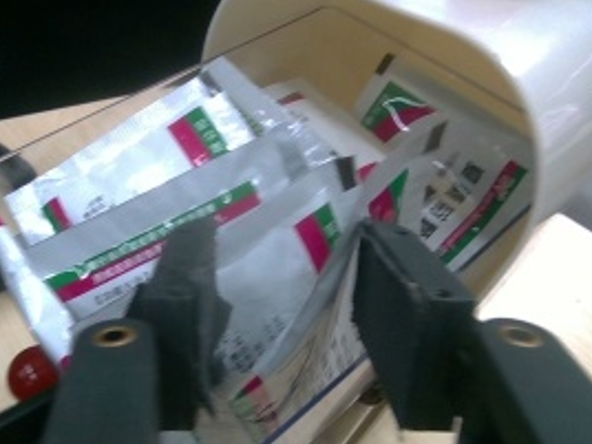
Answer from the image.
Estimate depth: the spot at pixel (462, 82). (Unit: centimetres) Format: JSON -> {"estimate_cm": 18.9}
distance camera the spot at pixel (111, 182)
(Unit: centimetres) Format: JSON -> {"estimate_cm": 14.3}
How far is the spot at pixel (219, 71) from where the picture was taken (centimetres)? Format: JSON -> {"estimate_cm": 17.3}
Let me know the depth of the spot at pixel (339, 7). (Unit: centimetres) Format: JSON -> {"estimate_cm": 20.3}
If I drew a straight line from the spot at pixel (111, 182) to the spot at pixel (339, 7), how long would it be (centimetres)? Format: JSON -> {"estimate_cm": 12.3}
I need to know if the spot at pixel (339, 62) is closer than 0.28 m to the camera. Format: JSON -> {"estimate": true}
